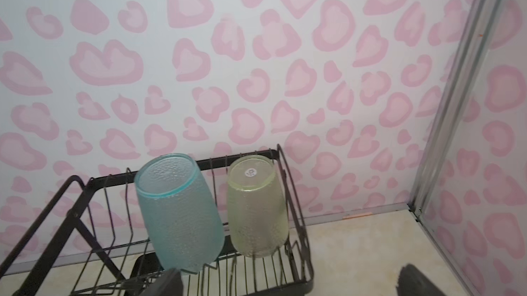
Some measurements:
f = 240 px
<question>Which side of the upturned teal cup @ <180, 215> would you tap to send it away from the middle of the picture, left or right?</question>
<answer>Right</answer>
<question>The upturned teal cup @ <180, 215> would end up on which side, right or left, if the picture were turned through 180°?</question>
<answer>Right</answer>
